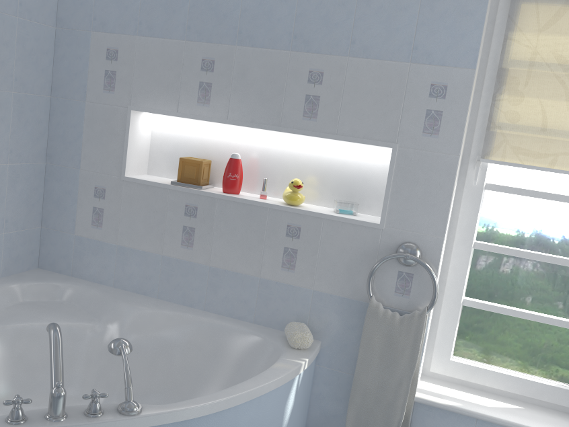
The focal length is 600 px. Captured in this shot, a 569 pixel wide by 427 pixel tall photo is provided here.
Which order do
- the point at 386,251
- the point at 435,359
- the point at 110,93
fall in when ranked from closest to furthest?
the point at 386,251 < the point at 435,359 < the point at 110,93

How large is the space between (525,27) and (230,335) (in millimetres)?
1782

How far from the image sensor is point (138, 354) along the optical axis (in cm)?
265

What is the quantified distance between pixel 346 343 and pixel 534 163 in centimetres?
108

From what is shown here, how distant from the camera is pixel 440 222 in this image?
7.89 feet

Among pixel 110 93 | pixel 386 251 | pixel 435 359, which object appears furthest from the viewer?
pixel 110 93

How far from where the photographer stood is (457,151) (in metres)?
2.36

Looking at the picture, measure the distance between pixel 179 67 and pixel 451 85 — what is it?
120 cm

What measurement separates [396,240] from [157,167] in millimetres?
1285

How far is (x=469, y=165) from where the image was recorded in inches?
99.5

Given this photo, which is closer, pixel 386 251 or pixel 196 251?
pixel 386 251

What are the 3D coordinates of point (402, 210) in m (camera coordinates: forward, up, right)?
(2.45, 0.01, 0.48)

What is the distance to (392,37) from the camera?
2393 millimetres

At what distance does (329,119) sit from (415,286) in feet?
2.56

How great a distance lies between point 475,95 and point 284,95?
801 millimetres

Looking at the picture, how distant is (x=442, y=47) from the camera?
2335mm

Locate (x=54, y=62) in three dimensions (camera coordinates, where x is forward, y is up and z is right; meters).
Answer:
(2.93, 0.75, -1.13)

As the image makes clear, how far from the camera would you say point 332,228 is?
255 cm

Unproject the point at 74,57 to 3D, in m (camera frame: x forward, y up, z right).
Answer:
(2.89, 0.76, -1.02)

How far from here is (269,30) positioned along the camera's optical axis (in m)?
2.56

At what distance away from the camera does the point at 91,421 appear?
1.71m

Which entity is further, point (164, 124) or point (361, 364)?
point (164, 124)
